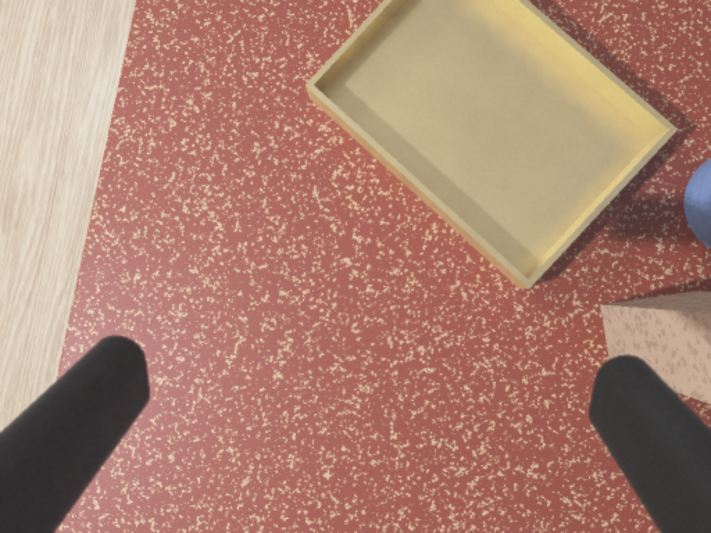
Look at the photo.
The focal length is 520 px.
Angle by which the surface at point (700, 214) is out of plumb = 5°
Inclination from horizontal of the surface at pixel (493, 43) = 0°
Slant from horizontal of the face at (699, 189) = 85°
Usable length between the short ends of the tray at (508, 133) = 15 centimeters
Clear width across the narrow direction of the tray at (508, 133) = 11 centimeters
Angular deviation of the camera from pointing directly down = 4°
